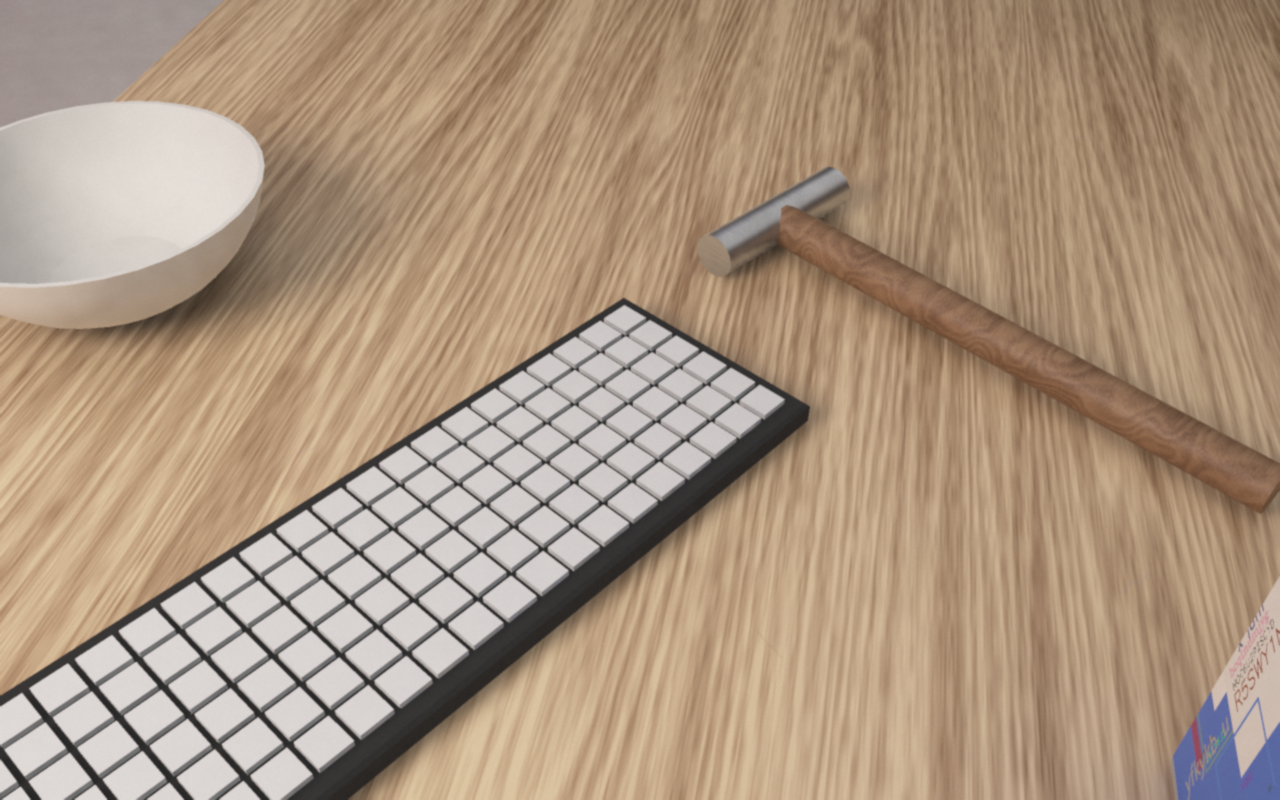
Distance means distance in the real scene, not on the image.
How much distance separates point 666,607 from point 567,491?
0.072 meters

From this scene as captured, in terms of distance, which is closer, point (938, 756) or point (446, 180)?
point (938, 756)

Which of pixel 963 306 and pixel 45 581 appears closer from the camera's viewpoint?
pixel 45 581

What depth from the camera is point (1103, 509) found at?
563 mm

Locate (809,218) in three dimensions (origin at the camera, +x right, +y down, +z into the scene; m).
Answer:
(0.100, -0.107, 0.698)

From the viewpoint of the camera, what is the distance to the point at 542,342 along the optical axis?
65.0cm

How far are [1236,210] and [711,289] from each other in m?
0.353

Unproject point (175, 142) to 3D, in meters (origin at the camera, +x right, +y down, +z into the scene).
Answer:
(-0.283, -0.157, 0.718)

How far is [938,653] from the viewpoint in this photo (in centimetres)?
50.0

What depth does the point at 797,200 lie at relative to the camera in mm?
713

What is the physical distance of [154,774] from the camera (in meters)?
0.436

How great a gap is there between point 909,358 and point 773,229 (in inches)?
4.63

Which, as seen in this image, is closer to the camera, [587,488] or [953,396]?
[587,488]

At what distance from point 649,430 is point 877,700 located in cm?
16.9

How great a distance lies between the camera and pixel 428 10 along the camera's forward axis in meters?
0.960

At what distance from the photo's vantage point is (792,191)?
717 mm

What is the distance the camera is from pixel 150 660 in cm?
47.2
